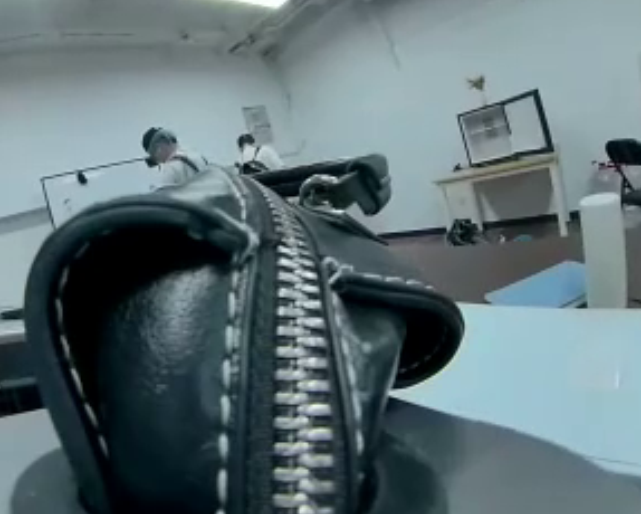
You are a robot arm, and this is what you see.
Query: For this image, determine the depth of the spot at pixel column 400, row 59.
A: 3.62 metres B: 5.89 metres
Result: A
Query: Quick one: depth of the spot at pixel column 77, row 144?
A: 2.65 metres B: 1.74 metres C: 4.03 metres
Result: A
Query: depth of the spot at pixel column 23, row 27
A: 19.43 metres B: 4.25 metres C: 9.09 metres D: 1.99 metres
Result: D
Query: is the spot at pixel column 300, row 61 more distant from the lens than the spot at pixel column 135, row 220
A: Yes B: No
Result: A
Query: Say the depth of the spot at pixel column 434, row 45.
A: 3.35 metres B: 1.83 metres
Result: A
Query: What's the length of the vector from the spot at pixel column 135, row 220 to the spot at pixel column 434, row 45?
A: 4.22 metres B: 7.36 metres
Result: A
Query: Report the point-to-point distance between the spot at pixel column 300, row 61 and the spot at pixel column 23, row 27.
A: 3.57 metres B: 1.37 metres C: 2.21 metres D: 0.85 metres
Result: A
Query: how far between the spot at pixel column 400, row 59 and the spot at pixel column 77, row 144
A: 8.09 metres B: 17.54 metres C: 3.73 metres
Result: C
